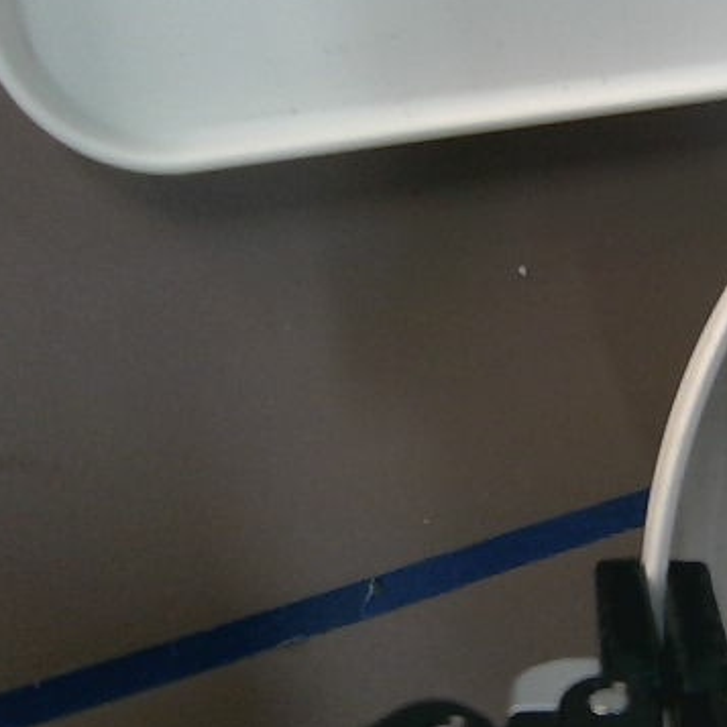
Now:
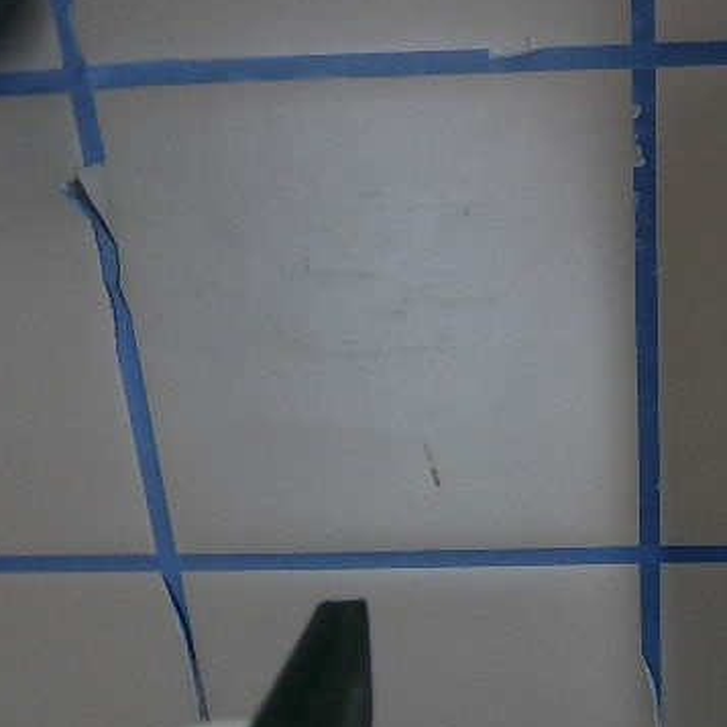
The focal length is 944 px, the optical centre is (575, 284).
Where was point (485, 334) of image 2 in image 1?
out of view
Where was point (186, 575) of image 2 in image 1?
out of view
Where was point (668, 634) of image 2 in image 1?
out of view
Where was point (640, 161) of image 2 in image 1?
out of view
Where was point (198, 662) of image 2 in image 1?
out of view
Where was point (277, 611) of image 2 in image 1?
out of view
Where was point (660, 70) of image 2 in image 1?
out of view
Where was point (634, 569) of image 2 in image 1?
out of view
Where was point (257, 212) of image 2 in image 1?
out of view
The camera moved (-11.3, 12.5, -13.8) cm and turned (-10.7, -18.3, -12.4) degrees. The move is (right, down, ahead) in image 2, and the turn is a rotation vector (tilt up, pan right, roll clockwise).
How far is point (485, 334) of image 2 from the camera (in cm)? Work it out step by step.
In image 1: out of view, so can't triangulate
Depth by eye ≈ 43.2 cm
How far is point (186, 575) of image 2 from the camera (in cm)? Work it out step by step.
In image 1: out of view, so can't triangulate
Depth by eye ≈ 47.3 cm
